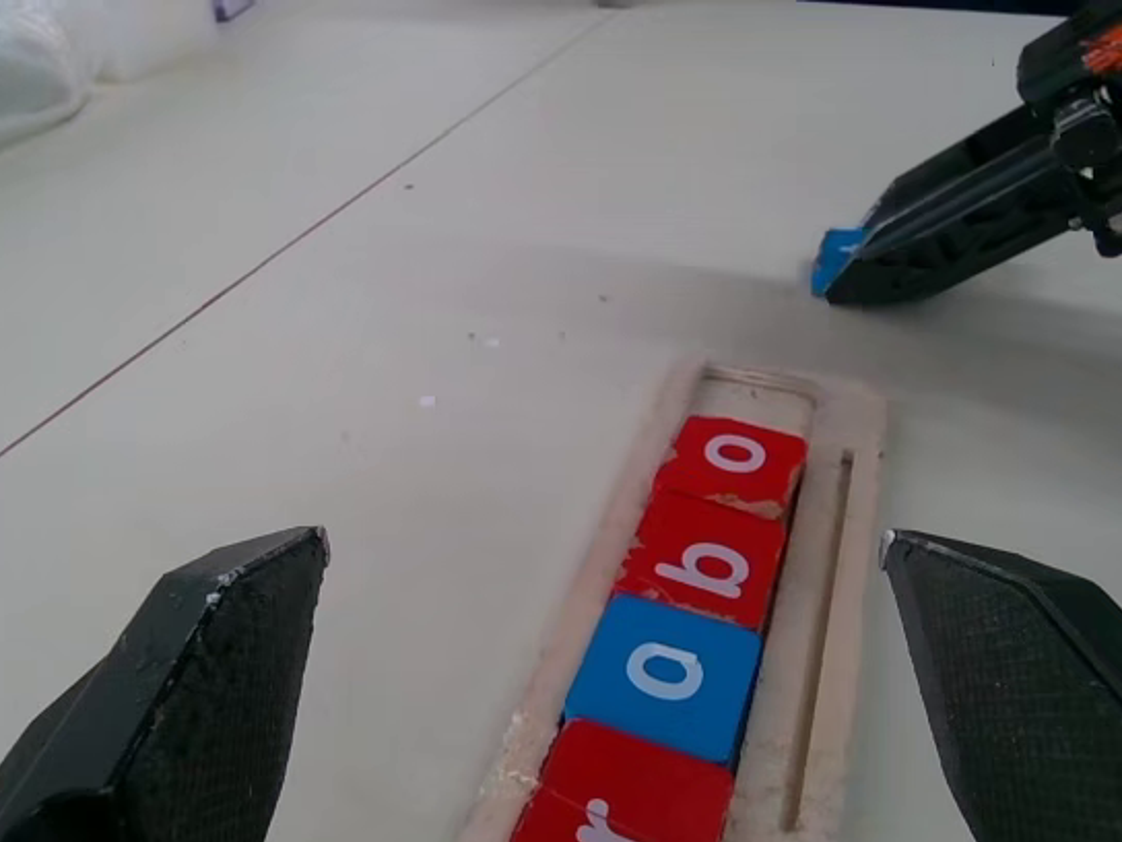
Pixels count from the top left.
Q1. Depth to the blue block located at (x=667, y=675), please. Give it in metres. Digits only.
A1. 0.159

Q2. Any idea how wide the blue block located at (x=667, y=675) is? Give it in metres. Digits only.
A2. 0.032

